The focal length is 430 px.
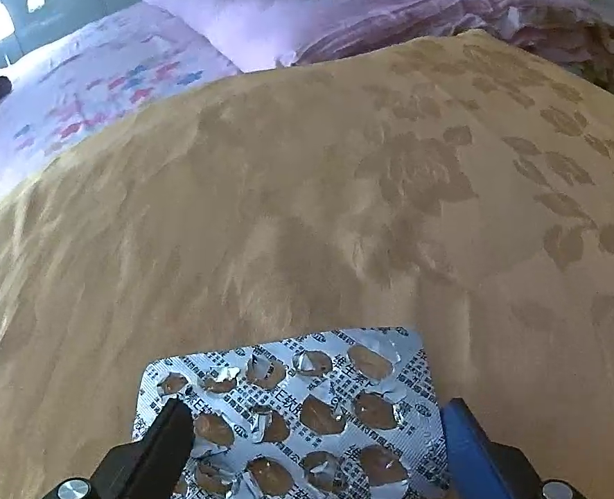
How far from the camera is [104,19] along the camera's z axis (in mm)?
1640

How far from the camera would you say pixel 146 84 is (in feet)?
2.435

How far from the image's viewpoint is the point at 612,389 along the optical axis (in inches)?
4.37

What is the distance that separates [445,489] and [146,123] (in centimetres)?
29.0

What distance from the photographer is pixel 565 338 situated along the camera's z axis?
12.8cm

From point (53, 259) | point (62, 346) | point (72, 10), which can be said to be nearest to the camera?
point (62, 346)

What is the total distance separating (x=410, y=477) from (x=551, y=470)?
0.146 feet

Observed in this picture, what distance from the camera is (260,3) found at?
24.40 inches

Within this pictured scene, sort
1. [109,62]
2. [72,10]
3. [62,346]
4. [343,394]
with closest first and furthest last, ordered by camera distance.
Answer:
[343,394] → [62,346] → [109,62] → [72,10]

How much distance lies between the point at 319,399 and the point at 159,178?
0.529ft

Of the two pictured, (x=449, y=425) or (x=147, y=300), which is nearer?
(x=449, y=425)

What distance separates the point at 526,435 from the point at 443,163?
13.7 cm

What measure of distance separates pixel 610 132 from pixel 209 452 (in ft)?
0.934

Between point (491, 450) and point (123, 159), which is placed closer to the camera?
point (491, 450)

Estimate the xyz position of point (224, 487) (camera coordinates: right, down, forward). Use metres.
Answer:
(-0.023, 0.064, 0.103)

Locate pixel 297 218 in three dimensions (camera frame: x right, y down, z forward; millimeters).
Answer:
(-4, -13, 185)

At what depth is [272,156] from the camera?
22.3 centimetres

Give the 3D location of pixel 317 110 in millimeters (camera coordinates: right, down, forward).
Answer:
(6, -86, 254)

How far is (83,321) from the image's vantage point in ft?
0.523

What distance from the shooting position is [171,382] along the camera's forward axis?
12.5 centimetres

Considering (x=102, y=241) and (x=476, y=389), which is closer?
(x=476, y=389)

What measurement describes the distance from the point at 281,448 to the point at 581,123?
10.16 inches

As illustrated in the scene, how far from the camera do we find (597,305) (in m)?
0.135
